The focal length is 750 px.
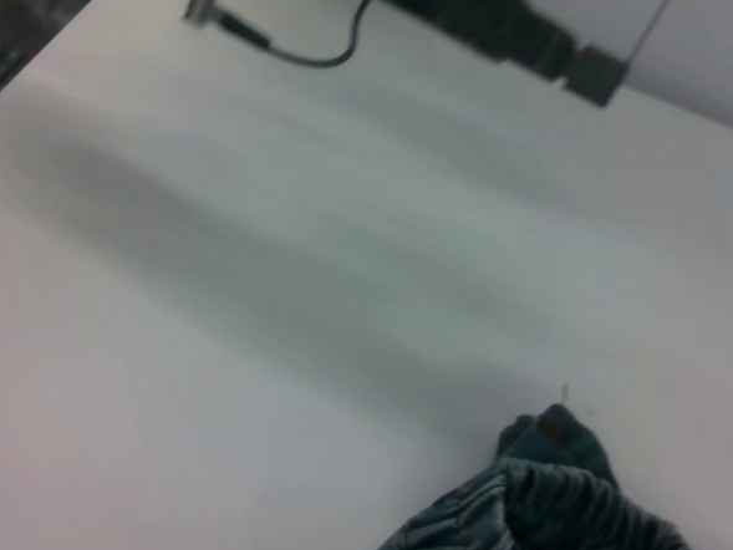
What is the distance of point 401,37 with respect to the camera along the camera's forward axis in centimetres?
60.7

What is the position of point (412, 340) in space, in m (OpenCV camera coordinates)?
(0.024, 0.034, 0.391)

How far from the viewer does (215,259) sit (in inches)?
15.65

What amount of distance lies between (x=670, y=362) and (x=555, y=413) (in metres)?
0.14

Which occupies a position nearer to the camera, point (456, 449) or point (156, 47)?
point (456, 449)

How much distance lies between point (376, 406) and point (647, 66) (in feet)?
1.41

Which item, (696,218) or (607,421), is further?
(696,218)

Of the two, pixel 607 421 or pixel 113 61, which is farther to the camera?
pixel 113 61

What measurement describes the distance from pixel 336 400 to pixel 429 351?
2.42 inches

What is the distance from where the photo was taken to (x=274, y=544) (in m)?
0.30

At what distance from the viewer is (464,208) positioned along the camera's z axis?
1.574 feet

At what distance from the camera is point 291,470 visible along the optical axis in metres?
0.32

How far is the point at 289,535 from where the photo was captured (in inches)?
12.04

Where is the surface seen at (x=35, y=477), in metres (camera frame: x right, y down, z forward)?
(-0.130, 0.079, 0.299)

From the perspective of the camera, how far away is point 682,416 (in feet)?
1.32

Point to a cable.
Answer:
[315,62]

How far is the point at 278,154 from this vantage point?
47.0 cm

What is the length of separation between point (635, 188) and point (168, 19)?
1.165 feet
